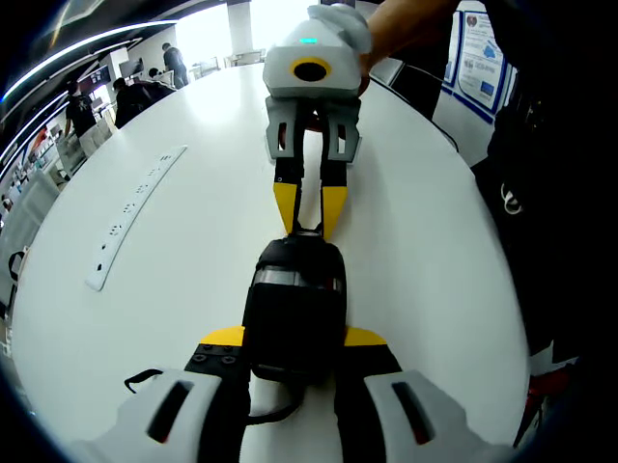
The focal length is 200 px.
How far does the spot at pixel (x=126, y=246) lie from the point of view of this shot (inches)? 7.4
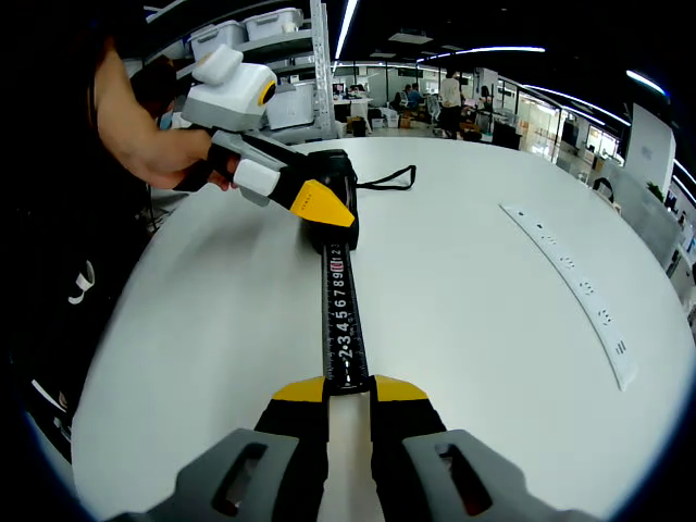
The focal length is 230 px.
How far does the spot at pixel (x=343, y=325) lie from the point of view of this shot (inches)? 5.6
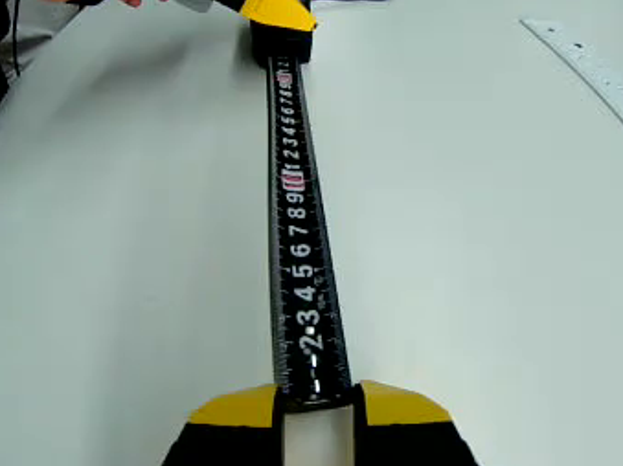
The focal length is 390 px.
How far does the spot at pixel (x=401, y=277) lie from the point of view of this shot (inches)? 6.2
